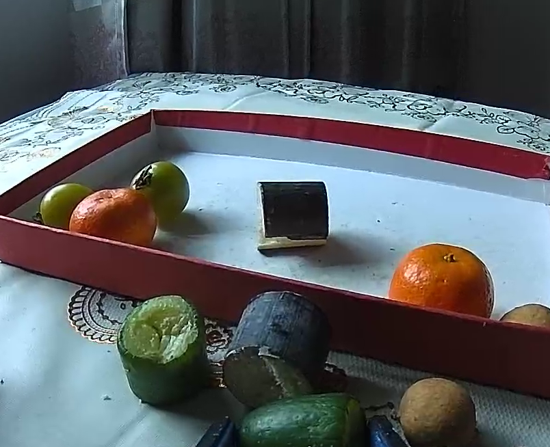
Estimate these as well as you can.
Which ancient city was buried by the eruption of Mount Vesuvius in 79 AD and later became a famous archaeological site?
Pompeii was buried by that eruption.
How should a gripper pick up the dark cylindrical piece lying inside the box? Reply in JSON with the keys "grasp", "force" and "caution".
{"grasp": "close the jaws across its rounded sides", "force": "moderate and steady", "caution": "it could roll, so center the grip before lifting"}
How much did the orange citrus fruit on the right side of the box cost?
I can't tell its price from the photo.
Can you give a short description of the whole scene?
A shallow box with red sides and a pale interior sits on a light patterned tablecloth, holding several pieces of produce. More pieces lie on the cloth in front of it, close to the camera. A dark curtain hangs in the background.
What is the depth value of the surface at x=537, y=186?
30.8 centimeters
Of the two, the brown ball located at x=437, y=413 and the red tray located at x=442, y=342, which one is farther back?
the red tray
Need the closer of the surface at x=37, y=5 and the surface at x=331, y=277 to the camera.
the surface at x=331, y=277
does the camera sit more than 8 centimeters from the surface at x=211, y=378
yep
